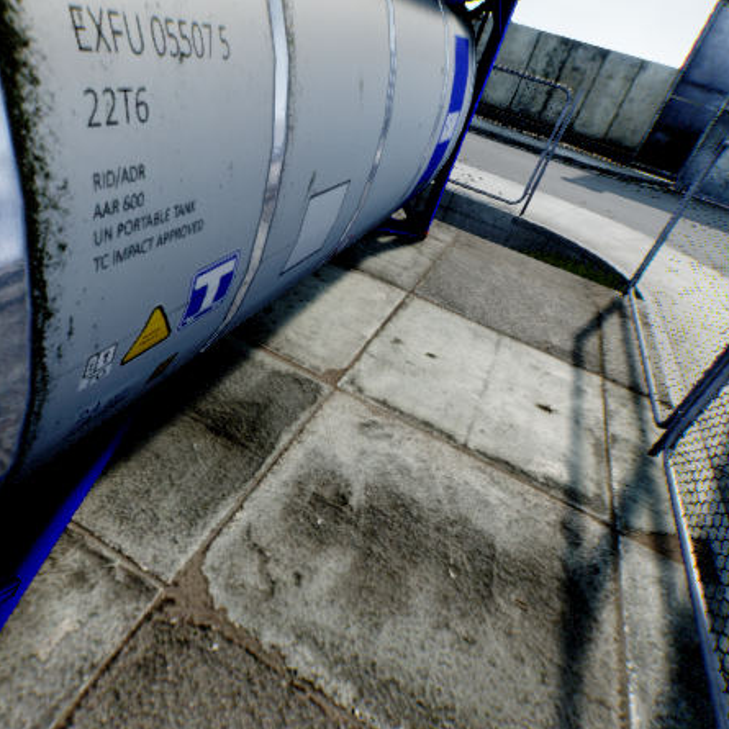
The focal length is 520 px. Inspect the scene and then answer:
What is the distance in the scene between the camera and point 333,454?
3.40m

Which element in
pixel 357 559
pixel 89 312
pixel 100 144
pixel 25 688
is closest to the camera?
pixel 100 144

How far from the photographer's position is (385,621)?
2628 mm

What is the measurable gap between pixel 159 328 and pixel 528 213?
9426 millimetres

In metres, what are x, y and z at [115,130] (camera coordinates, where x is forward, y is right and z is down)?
(1.31, -0.68, -0.64)

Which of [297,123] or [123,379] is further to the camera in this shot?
[297,123]

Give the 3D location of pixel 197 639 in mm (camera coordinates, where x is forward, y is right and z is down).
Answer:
(2261, -721, 1161)

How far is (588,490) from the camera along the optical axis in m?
3.93

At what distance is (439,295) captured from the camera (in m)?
5.87

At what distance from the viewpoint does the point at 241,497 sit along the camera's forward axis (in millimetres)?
2902

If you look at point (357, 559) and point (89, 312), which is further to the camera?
point (357, 559)

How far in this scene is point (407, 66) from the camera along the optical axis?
351cm

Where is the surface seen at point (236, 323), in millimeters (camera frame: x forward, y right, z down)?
(3056, -772, -253)

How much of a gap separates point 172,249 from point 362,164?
192 centimetres

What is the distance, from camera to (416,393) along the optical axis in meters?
4.22

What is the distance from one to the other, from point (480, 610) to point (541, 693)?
1.34 ft

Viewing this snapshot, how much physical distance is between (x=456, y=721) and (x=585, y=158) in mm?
20787

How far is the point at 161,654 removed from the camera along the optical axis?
217 centimetres

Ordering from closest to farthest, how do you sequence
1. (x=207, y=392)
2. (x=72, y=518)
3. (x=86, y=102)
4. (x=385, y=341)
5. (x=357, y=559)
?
(x=86, y=102)
(x=72, y=518)
(x=357, y=559)
(x=207, y=392)
(x=385, y=341)

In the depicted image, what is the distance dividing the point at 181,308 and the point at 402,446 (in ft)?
6.76

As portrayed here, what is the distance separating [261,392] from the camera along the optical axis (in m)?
3.65

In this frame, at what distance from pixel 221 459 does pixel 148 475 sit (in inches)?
16.9

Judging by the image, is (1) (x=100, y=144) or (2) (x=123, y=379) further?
(2) (x=123, y=379)
